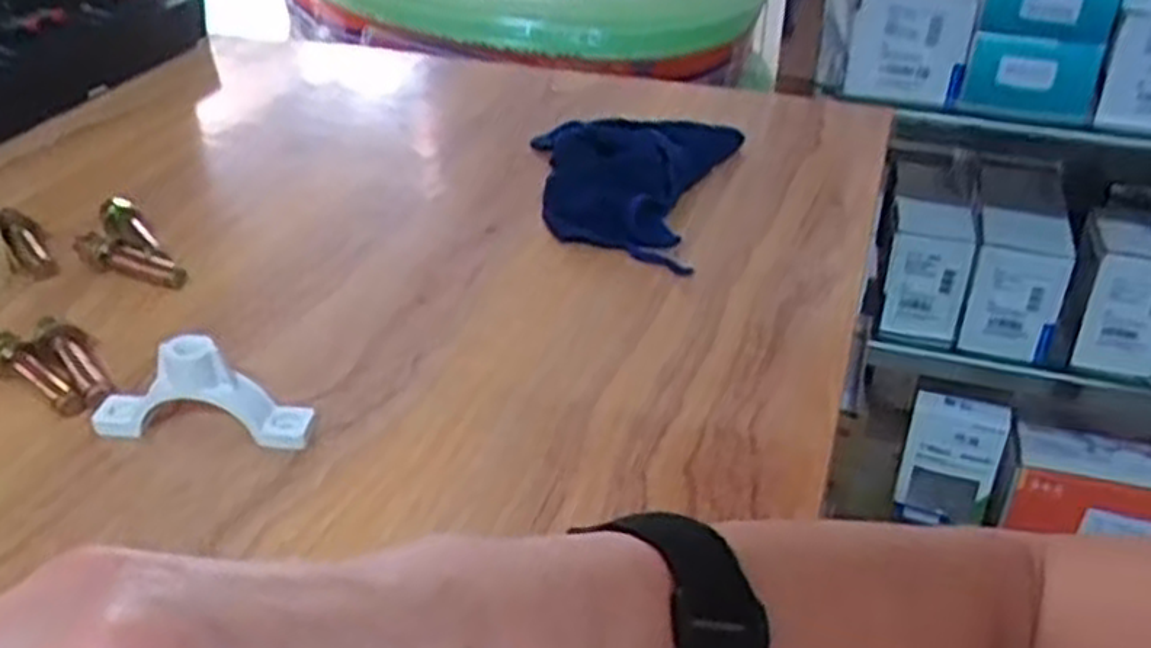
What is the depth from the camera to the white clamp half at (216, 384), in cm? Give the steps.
Edge pixels: (97, 406), (313, 421)
True size across the view ≈ 8.8 cm
Apparent size = √((313 - 97)² + (421 - 406)²) = 217 px
Focal length ≈ 1030 px
Depth = focal length × true size / apparent size = 1030 × 8.8 / 217 = 41.8 cm
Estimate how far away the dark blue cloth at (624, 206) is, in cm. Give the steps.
Edge pixels: (529, 144), (743, 144)
True size across the view ≈ 12.9 cm
Apparent size = 743 - 529 = 214 px
Depth = focal length × true size / apparent size = 1030 × 12.9 / 214 = 62.1 cm
